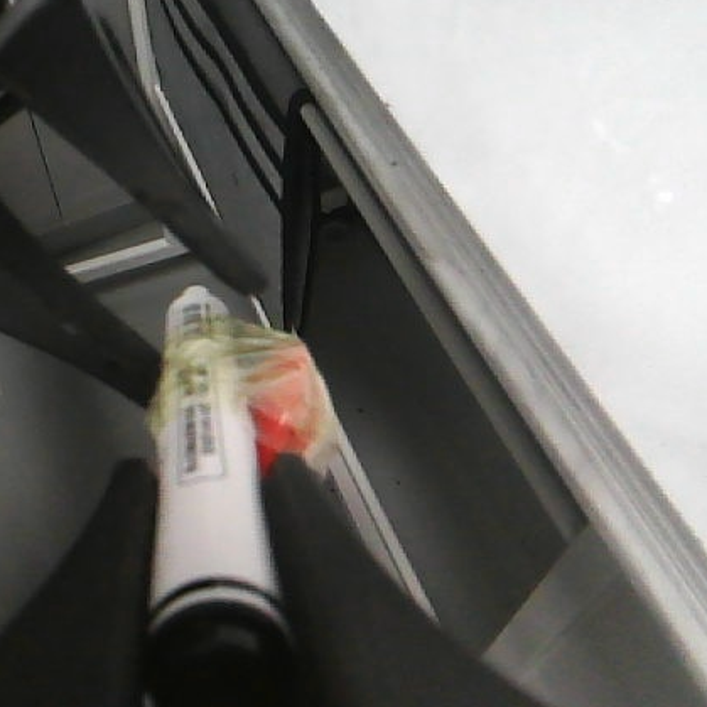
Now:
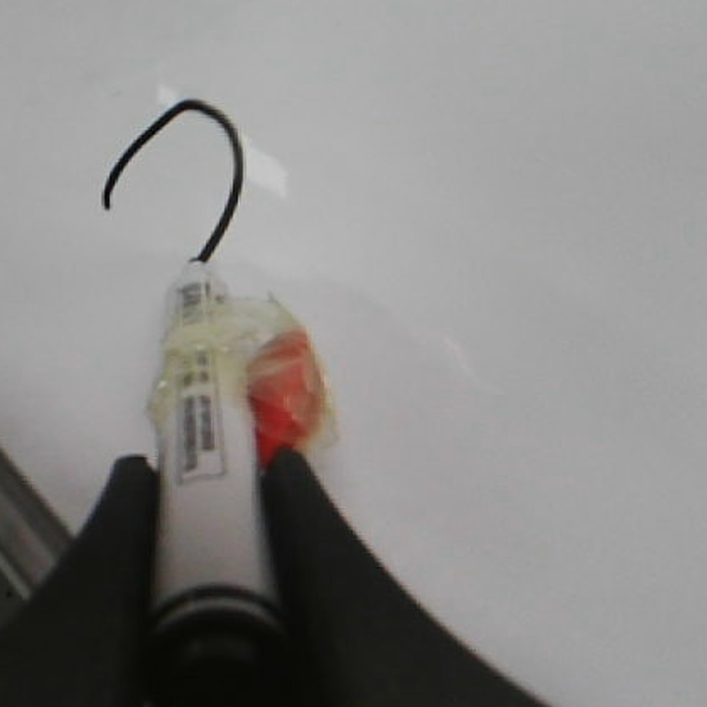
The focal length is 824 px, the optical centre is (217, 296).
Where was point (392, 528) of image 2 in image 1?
out of view
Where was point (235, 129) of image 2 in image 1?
out of view
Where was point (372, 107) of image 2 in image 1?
out of view
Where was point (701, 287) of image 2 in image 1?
out of view
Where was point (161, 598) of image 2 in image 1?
on the gripper
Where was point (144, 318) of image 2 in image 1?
out of view
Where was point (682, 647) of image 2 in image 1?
out of view
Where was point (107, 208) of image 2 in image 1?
out of view
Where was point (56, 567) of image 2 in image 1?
on the gripper
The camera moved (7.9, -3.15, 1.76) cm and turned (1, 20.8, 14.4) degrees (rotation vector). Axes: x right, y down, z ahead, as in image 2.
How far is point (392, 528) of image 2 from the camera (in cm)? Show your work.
In image 1: out of view, so can't triangulate
Depth by eye ~ 17.9 cm
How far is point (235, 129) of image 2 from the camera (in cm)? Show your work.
In image 1: out of view, so can't triangulate
Depth by eye ~ 20.2 cm
